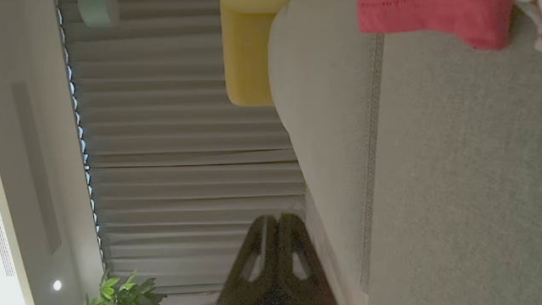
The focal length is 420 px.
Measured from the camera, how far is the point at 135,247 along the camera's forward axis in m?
4.110

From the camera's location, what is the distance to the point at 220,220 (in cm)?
407.4

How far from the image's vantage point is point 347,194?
0.639m

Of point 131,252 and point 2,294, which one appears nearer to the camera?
point 2,294

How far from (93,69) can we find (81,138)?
0.632 m

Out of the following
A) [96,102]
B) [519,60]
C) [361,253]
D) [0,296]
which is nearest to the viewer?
[519,60]

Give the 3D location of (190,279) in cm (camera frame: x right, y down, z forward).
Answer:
(-84.0, 131.4, 422.5)

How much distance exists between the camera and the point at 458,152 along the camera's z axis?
0.220m

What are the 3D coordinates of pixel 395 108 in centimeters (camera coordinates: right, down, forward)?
(9.8, -3.4, 33.0)

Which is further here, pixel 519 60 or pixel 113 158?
pixel 113 158

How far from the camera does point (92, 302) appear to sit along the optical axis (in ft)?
11.208

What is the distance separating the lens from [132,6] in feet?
11.681

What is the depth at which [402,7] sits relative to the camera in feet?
0.714

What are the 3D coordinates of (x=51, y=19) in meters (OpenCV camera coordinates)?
(-1.795, -1.078, 3.508)

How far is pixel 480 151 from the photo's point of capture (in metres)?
0.199

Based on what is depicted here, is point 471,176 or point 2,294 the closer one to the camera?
point 471,176

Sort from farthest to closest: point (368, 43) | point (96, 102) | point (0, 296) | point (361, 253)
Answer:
1. point (96, 102)
2. point (0, 296)
3. point (361, 253)
4. point (368, 43)

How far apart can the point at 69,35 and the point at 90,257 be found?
208.1cm

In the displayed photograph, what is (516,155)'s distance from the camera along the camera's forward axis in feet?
0.569

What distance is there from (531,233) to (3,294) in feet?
12.664

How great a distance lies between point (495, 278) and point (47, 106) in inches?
159.83

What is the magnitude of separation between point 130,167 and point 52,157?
0.688 meters

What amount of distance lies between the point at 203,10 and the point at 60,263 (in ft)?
8.786
